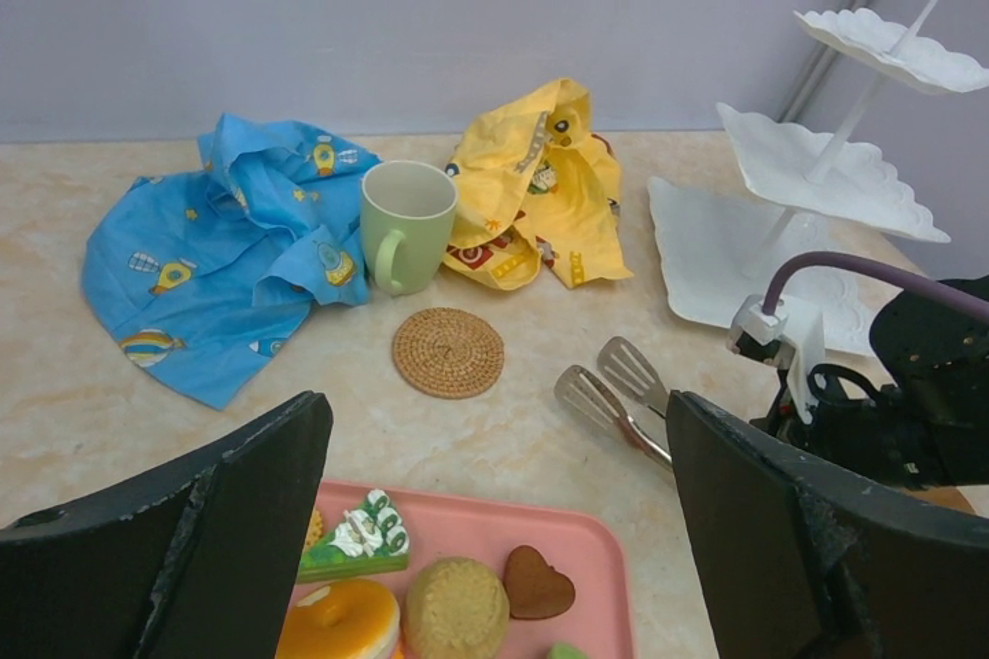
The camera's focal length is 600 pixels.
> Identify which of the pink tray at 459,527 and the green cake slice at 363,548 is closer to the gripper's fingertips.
The green cake slice.
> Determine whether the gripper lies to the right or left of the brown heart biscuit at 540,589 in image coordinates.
Left.
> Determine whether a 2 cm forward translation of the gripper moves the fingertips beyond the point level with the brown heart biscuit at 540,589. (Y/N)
N.
